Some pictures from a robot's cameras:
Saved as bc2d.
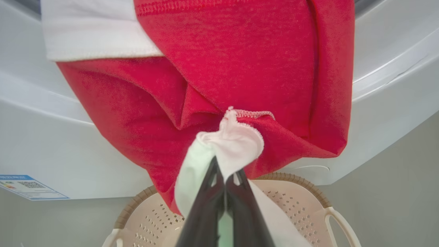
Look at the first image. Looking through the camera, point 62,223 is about 347 mm away.
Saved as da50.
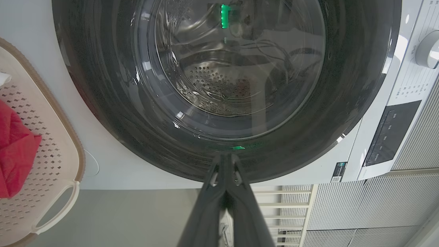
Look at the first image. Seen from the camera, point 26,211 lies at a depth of 349 mm.
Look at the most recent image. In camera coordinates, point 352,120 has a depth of 316 mm.
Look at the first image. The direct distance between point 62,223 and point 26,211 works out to 73 mm.
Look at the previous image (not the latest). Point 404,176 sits 507 mm from the camera.
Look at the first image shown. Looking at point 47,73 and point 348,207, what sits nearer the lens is point 47,73.
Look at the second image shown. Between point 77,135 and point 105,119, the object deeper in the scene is point 77,135.
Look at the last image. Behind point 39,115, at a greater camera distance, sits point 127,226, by 445 mm.
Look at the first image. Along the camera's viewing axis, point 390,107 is 187 mm out.
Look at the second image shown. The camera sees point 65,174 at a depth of 425 mm.
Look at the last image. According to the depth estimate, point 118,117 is 364 mm from the camera.
